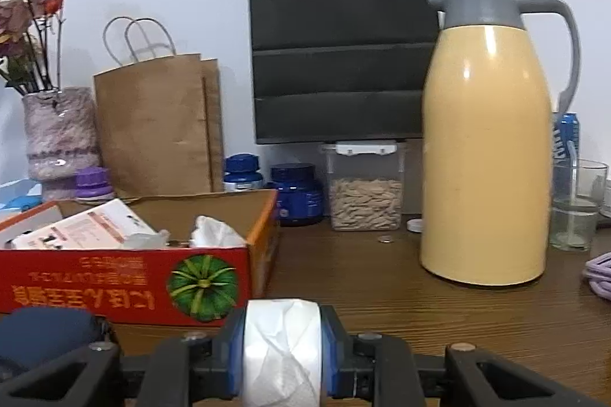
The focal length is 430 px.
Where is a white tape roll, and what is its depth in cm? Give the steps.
Position in the image: (280, 372)
Edge pixels: (243, 365), (322, 365)
Span in the image = 322 − 243 = 79 px
True span ≈ 2.0 cm
Depth = focal length × true span / span in the image = 430 × 2.0 / 79 = 10.9 cm
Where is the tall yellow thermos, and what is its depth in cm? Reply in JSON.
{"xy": [482, 169], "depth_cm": 36.5}
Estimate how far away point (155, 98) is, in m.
0.629
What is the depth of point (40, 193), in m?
0.679
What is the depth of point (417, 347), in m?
0.302
